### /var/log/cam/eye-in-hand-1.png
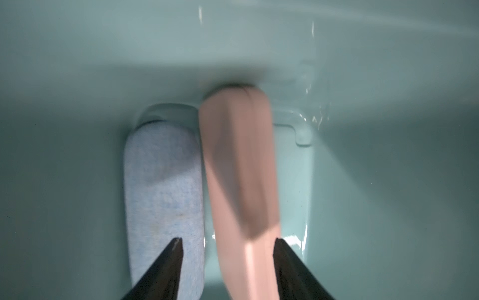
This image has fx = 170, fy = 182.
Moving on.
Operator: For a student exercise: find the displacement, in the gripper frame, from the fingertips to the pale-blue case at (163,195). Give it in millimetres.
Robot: 53 mm to the left, 2 mm up and 37 mm forward.
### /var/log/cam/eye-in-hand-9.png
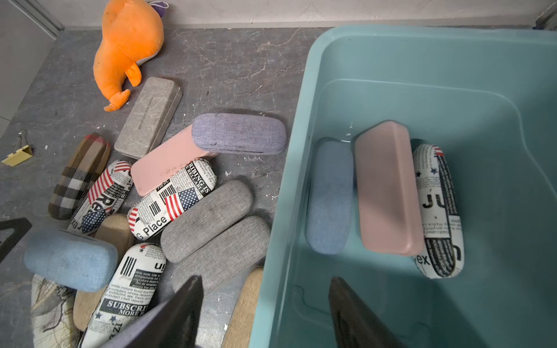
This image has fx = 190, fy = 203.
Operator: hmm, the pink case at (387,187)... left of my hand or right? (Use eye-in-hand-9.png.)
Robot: I'm going with right.
